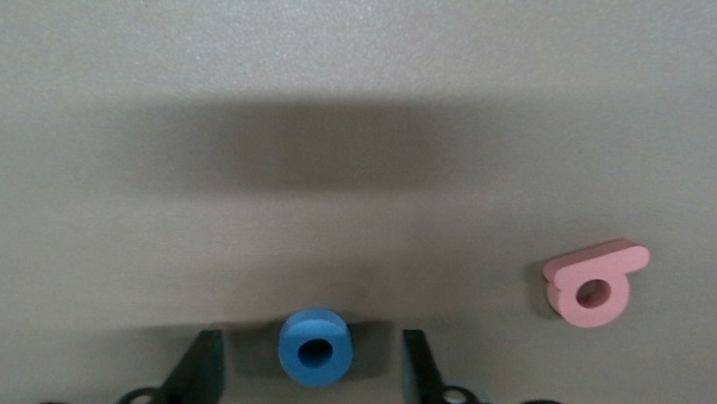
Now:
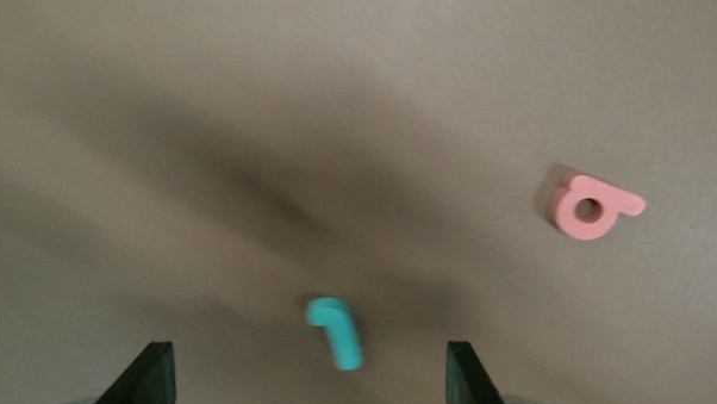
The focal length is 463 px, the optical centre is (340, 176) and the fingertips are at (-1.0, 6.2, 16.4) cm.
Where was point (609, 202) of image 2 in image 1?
[608, 273]
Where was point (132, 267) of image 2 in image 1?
out of view
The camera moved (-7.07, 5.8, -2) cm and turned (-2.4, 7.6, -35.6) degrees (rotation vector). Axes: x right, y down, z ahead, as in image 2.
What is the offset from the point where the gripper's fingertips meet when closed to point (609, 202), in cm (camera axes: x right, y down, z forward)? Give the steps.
Same point in image 1: (608, 273)
Lens distortion: small
With the camera's turn undone = (608, 273) rotated by (2.4, -7.6, 35.6) degrees = (441, 360)
Shift in x = 441 − 609 = -168 px
Pixels from centre = 441 − 340 = 101 px
Depth = (focal length × move right − pixels from centre × move ahead) ÷ shift = (463 × (-7.07) − 101 × (-2)) ÷ (-168) = (-3273.41 − (-202)) ÷ (-168) = -3071.41 ÷ (-168) = 18.3 cm
Right of the camera = (x − centre x) × depth ÷ focal length = (609 − 340) × 18.3 ÷ 463 = 10.6 cm
Down from the camera = (y − centre y) × depth ÷ focal length = (202 − 176) × 18.3 ÷ 463 = 1.0 cm
Offset = (right, down, depth) − fingertips = (10.6, 1.0, 18.3) − (-1.0, 6.2, 16.4) = (11.6, -5.2, 1.9) cm
Between the fingers? no
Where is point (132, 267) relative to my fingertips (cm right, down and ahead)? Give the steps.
Same point in image 1: out of view, so can't triangulate
Estimated depth ≈ 19.5 cm
Right of the camera = (x − centre x) × depth ÷ focal length = (132 − 340) × 19.5 ÷ 463 = -8.8 cm
Down from the camera = (y − centre y) × depth ÷ focal length = (267 − 176) × 19.5 ÷ 463 = 3.8 cm
Offset = (right, down, depth) − fingertips = (-8.8, 3.8, 19.5) − (-1.0, 6.2, 16.4) = (-7.8, -2.4, 3.1) cm
Between the fingers? no
